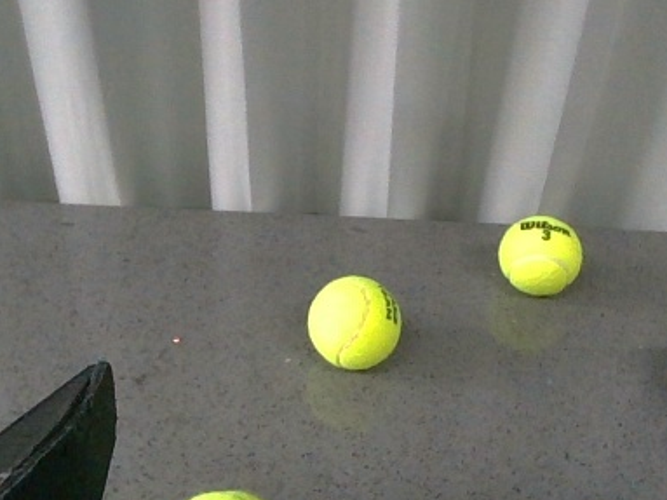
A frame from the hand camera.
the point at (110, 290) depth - 22.8 inches
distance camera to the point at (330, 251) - 25.7 inches
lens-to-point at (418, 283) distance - 24.3 inches
